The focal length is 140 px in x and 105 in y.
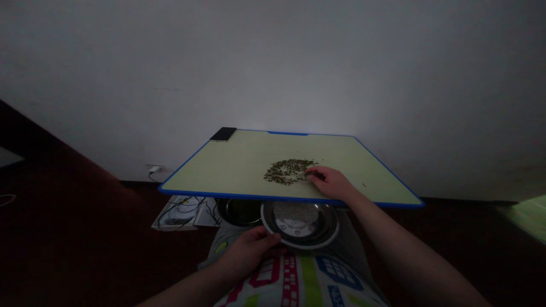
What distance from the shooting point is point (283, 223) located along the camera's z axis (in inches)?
12.94

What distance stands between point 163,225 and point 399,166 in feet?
4.149

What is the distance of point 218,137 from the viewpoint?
55.5cm

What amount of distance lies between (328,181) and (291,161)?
0.157 metres

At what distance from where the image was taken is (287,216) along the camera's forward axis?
1.132 feet

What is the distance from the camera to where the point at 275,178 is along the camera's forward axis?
0.373 metres

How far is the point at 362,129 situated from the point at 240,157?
553mm

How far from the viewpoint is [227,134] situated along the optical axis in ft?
1.884

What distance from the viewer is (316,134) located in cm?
64.1

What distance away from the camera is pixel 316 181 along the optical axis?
1.082ft

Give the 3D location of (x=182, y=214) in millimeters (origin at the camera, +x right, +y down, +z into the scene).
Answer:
(-580, 497, 848)

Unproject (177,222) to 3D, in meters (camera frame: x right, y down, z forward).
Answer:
(-0.581, 0.530, 0.806)

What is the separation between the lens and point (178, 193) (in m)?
0.315

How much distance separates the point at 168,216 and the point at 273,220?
2.876 feet

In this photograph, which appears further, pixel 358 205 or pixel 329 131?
pixel 329 131

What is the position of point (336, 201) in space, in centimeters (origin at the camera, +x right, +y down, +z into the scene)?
(14.1, 14.3, 31.6)

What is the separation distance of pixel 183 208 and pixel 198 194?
77.4 cm

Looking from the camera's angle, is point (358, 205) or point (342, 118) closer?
point (358, 205)

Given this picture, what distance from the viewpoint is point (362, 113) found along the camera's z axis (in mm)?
594

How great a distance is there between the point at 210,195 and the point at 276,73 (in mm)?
681
